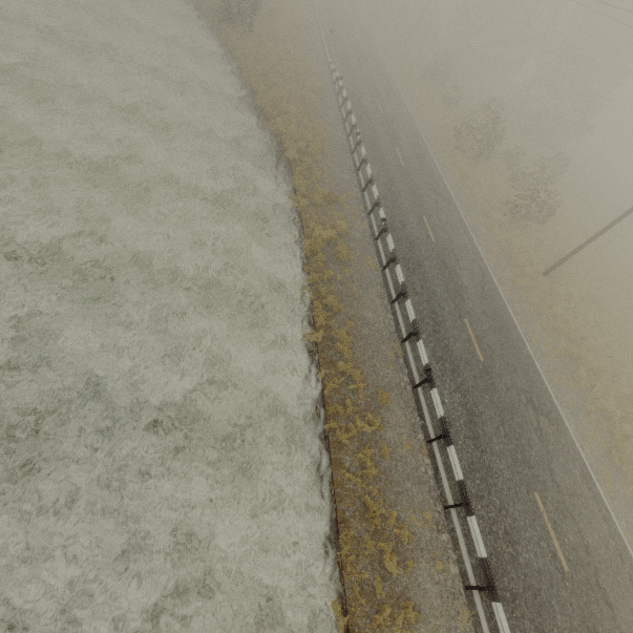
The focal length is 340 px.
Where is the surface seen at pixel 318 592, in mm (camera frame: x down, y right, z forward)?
(7104, 55, 8482)

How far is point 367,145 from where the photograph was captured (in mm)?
22904

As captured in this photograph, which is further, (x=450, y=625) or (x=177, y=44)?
(x=177, y=44)

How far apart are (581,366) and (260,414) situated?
1585 centimetres

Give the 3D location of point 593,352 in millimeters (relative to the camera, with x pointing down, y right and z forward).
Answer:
(2000, 15369, 18416)

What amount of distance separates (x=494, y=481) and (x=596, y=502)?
4760mm

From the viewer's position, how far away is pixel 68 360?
9750mm

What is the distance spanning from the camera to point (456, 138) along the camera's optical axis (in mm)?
29221

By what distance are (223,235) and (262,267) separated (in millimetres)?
2270

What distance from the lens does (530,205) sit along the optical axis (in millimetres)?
23757

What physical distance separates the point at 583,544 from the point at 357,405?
887 cm

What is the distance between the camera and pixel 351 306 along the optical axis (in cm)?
1407

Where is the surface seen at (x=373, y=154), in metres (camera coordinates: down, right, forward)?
(-10.63, 3.74, 22.35)

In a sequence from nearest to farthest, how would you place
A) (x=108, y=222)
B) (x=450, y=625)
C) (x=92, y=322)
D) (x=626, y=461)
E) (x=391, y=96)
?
(x=450, y=625)
(x=92, y=322)
(x=108, y=222)
(x=626, y=461)
(x=391, y=96)

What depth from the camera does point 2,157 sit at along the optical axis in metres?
13.1

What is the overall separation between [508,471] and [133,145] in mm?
20850

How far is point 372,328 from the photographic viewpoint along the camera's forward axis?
1376cm

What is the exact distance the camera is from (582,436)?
14.4 m

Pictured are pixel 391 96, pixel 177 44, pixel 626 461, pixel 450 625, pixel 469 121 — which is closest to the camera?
pixel 450 625

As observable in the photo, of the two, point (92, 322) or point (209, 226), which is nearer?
point (92, 322)

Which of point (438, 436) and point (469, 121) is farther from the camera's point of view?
point (469, 121)

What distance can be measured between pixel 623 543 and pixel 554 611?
470 centimetres
